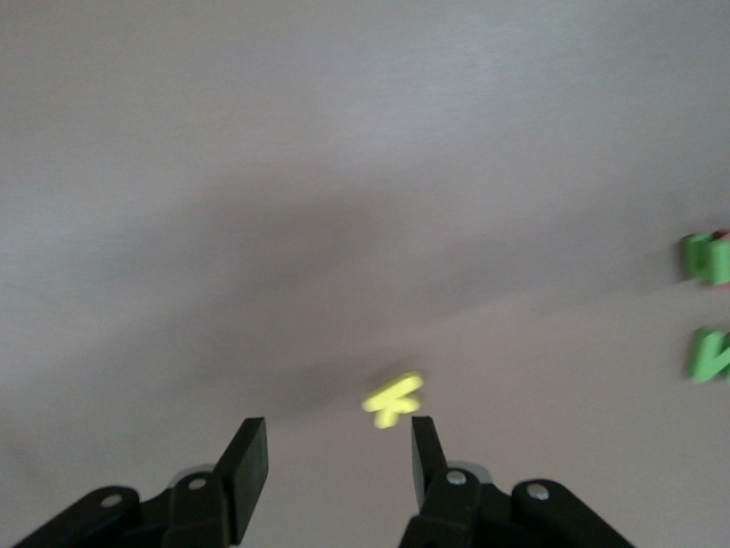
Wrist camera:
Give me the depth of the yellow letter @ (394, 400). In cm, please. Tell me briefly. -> The yellow letter @ (394, 400) is at a depth of 25.9 cm.
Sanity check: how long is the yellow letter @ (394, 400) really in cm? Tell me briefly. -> The span of the yellow letter @ (394, 400) along its longest direction is 3.5 cm.
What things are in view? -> There is a small yellow letter-like piece, green pieces with a bit of something reddish at the right edge, and two gripper fingers over a plain surface.
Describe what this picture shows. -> Two black gripper fingers reach over a plain greyish surface where a few colourful letter-shaped pieces lie, some cut off by the edge of the view.
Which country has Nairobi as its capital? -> Kenya
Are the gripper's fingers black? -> Yes, both fingers are black.
